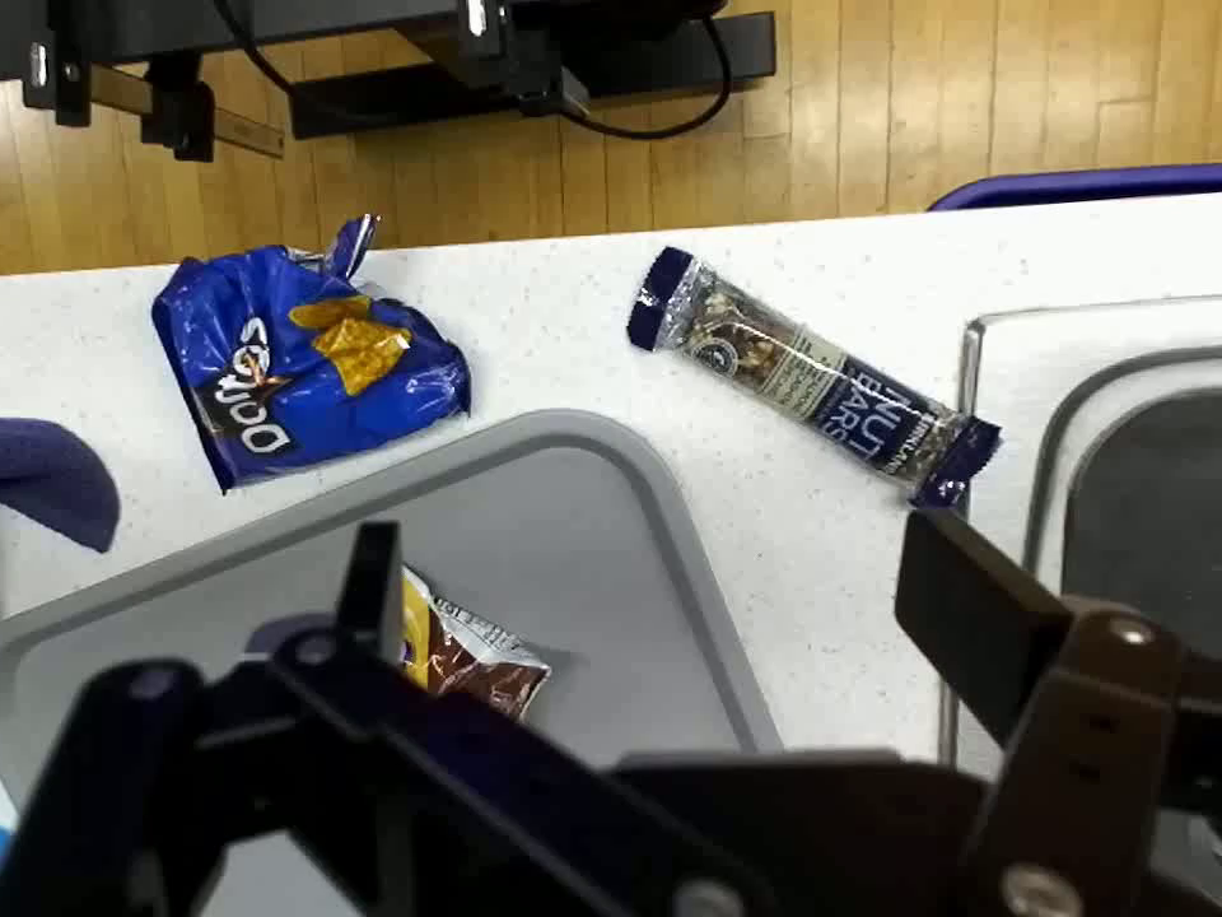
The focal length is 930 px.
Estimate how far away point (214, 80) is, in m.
1.301
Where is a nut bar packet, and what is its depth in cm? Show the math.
Position in the image: (805, 382)
Endpoints: (640, 288), (974, 475)
Size in pixels = √((974 − 640)² + (475 − 288)²) = 383 px
Real size ≈ 16.1 cm
Distance from the camera = focal length × real size / size in pixels = 930 × 16.1 / 383 = 39.1 cm
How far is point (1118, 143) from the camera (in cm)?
109.8
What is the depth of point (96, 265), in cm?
139.3
